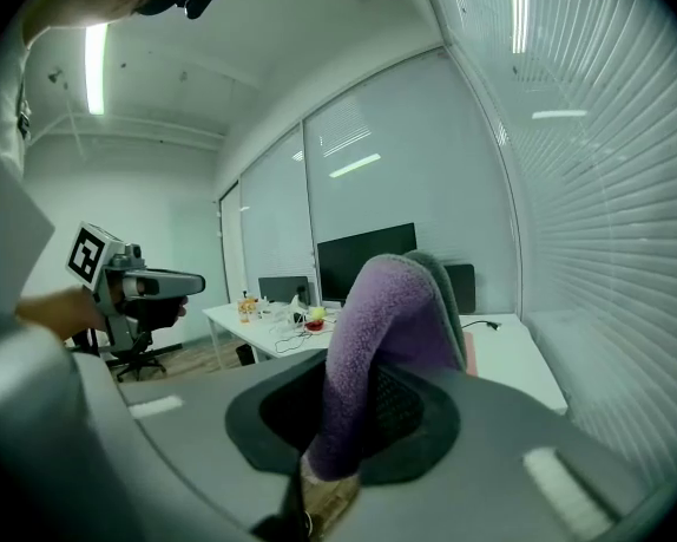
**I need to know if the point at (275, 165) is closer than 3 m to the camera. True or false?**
True.

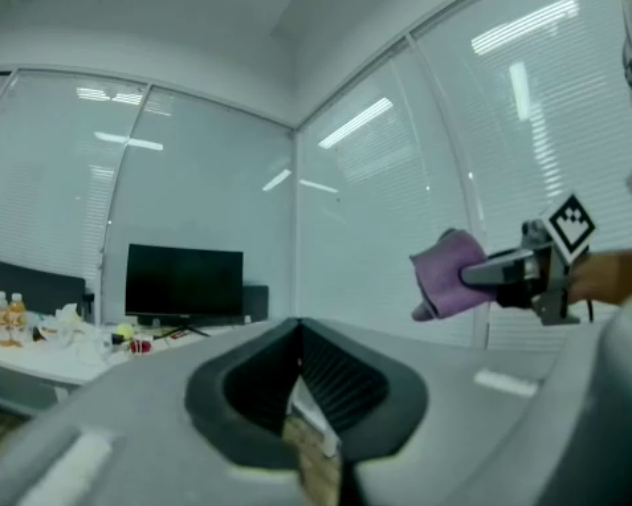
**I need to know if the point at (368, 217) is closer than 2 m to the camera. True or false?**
True.

